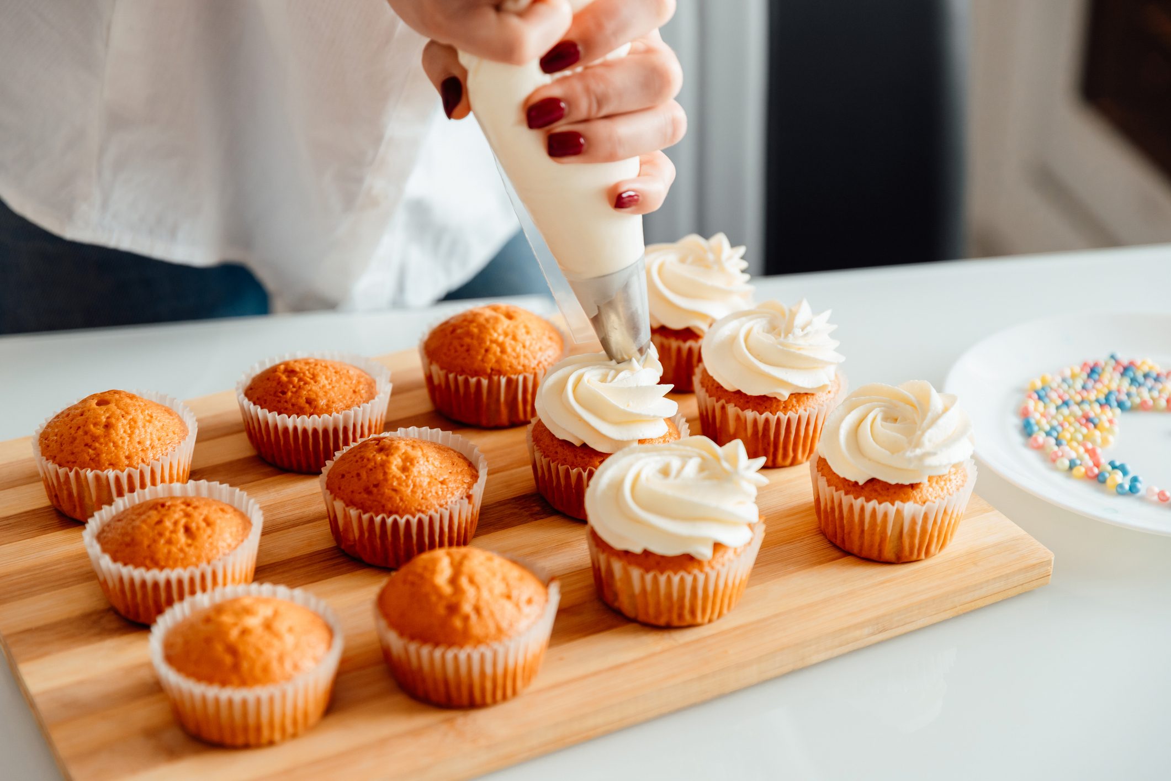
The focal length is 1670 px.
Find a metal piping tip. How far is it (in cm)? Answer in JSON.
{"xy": [618, 310], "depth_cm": 72.0}
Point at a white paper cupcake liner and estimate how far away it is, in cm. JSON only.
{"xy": [250, 700], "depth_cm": 59.7}
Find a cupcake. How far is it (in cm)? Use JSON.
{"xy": [674, 531], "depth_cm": 65.4}
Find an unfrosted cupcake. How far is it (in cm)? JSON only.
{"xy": [246, 663], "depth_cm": 60.4}
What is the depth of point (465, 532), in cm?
72.3
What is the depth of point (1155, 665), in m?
0.665
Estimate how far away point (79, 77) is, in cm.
82.7
